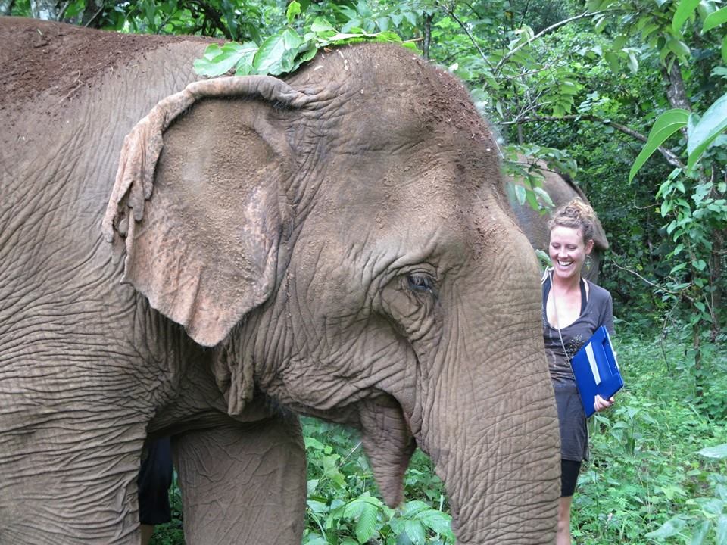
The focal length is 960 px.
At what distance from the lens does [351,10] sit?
3.88 m

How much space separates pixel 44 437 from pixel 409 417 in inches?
36.5

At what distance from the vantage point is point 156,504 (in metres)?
3.72

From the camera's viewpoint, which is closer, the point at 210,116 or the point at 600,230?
the point at 210,116

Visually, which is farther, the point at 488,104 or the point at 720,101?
the point at 488,104

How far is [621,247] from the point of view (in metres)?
11.4

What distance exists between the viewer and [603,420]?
17.0 feet

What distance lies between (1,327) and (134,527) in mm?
652

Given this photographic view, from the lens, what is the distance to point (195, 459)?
10.3 ft

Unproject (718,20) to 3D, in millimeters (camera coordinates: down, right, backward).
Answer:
(-271, 381, -1031)

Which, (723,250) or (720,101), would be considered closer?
(720,101)

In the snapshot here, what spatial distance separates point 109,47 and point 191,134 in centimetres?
55

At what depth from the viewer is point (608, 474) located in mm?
4805

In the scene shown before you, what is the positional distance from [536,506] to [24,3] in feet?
11.4

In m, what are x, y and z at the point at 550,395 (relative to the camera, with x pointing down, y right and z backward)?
(0.29, 0.44, -2.25)

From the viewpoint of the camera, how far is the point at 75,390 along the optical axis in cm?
241

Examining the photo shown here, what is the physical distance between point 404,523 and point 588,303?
1.38 m

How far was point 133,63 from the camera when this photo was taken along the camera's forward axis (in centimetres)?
264

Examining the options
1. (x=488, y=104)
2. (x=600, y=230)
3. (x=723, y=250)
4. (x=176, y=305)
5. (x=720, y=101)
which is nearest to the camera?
(x=720, y=101)

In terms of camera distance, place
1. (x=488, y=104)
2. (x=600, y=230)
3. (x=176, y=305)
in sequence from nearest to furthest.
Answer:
1. (x=176, y=305)
2. (x=488, y=104)
3. (x=600, y=230)

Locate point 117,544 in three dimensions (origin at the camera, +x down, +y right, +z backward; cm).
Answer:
(72, -66, -255)

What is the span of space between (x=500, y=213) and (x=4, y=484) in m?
1.44

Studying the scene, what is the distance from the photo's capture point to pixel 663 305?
952 cm
